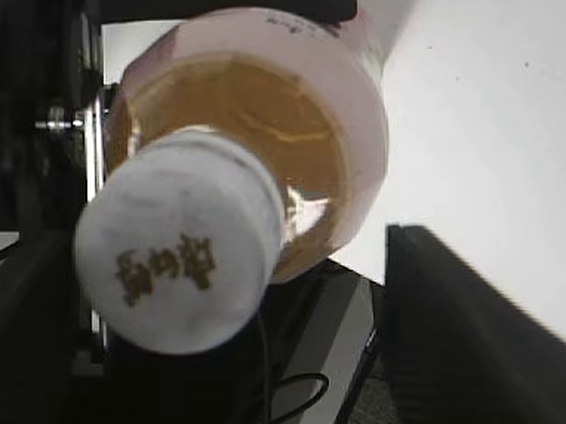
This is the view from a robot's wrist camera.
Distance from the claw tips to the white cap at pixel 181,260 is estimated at 2.1 cm.
